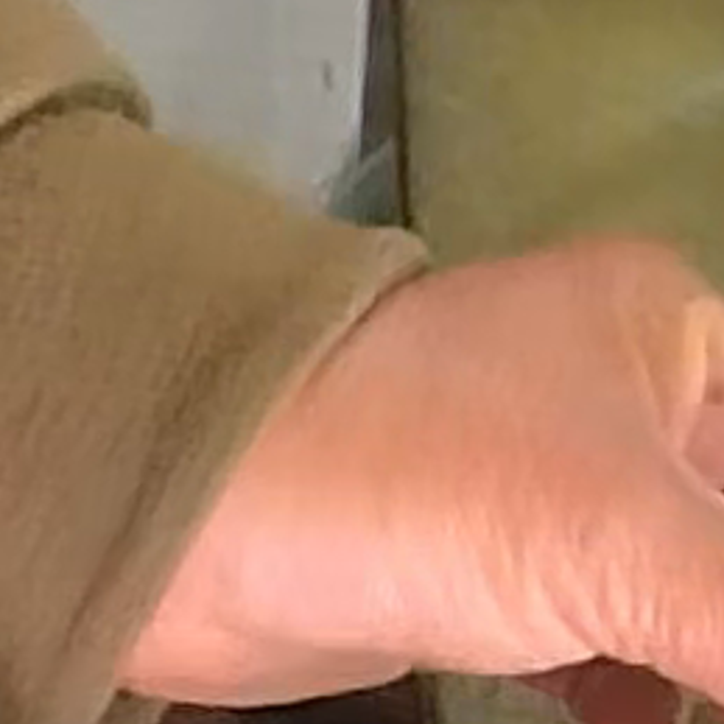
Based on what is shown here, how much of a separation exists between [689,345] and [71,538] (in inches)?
3.37

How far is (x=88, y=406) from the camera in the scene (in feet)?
0.709

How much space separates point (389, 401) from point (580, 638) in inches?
1.48

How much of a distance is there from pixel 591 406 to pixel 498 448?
0.018 metres

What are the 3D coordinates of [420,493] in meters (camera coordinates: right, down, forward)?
(0.007, 0.016, 0.219)

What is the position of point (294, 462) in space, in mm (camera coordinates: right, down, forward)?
(-8, 12, 220)

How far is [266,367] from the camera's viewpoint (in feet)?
0.708

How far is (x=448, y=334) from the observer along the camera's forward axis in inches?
9.11

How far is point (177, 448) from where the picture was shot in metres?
0.214

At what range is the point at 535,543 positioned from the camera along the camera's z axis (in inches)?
8.58

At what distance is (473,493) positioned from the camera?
0.718ft

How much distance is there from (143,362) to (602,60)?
0.200 m

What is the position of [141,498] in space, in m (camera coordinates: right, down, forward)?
(-0.026, 0.016, 0.217)

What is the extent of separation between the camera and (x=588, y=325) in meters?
0.242

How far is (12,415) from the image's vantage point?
0.220 meters

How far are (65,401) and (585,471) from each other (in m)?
0.064

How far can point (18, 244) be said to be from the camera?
221 millimetres

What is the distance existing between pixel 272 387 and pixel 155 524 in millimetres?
21
